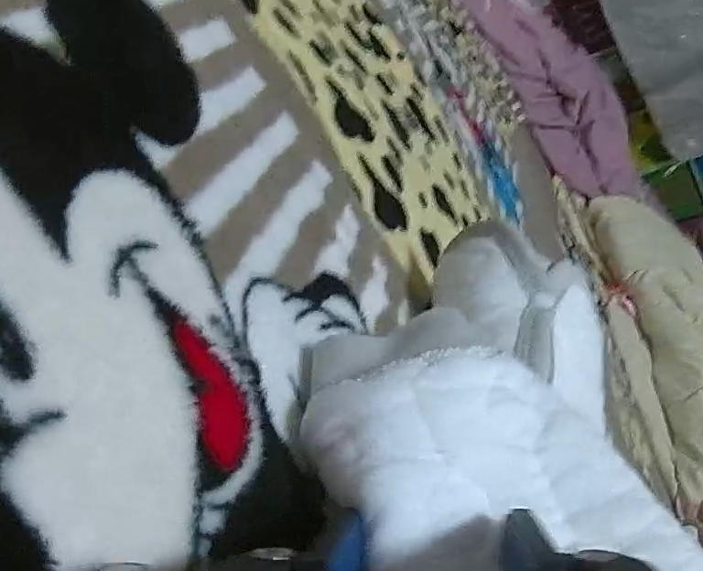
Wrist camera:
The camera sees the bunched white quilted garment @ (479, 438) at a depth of 6.4 in.
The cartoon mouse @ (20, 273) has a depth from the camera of 5.0 in.
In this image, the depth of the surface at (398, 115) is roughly 17.2 in.
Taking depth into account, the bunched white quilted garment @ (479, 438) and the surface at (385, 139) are 9.8 in apart.
